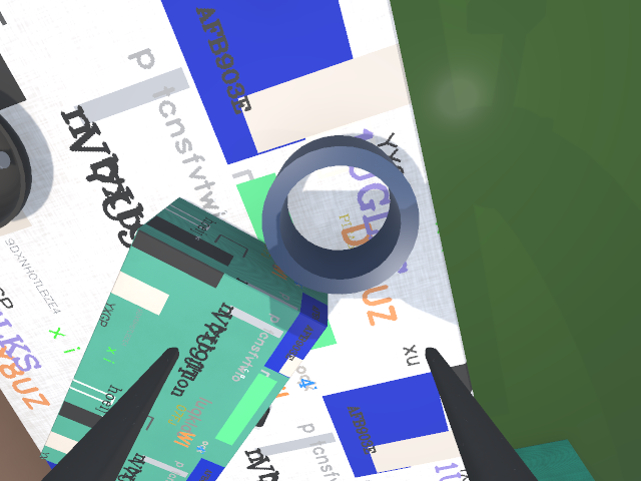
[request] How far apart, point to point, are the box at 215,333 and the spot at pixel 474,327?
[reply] 1.300 meters
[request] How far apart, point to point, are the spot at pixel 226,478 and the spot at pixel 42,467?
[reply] 0.189 meters
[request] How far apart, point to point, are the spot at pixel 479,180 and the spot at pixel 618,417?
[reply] 1.174 meters
